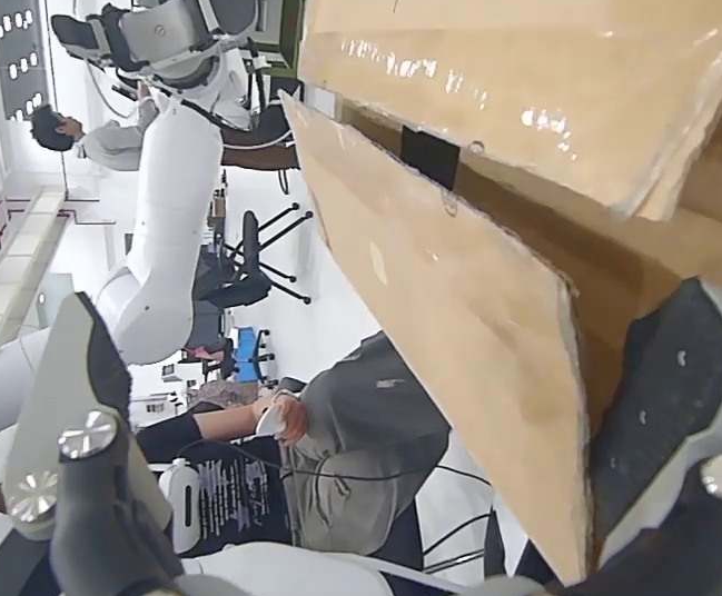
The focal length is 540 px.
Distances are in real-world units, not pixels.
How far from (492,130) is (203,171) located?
19.39 inches

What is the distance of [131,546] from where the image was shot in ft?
0.24

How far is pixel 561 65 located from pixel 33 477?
4.90 inches

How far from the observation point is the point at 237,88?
1.846 ft

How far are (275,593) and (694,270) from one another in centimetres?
50.2

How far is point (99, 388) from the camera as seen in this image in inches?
3.83

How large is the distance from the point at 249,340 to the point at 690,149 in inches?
178.64

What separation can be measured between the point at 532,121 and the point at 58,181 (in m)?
6.98

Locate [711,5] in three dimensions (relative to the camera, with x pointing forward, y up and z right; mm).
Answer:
(77, 46, 55)

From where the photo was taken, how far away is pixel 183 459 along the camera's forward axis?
121.1 centimetres

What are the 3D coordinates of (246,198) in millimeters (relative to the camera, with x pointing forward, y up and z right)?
(4436, 819, -991)

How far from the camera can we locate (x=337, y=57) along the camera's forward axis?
25.7cm

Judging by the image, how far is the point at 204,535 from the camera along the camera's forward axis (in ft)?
3.81

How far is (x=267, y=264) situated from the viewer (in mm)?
4111

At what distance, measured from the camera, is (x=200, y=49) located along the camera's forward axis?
424mm

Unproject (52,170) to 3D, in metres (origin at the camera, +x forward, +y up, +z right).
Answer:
(5.981, 1.434, -3.544)

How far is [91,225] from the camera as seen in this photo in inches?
230.44

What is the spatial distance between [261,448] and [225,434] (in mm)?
92
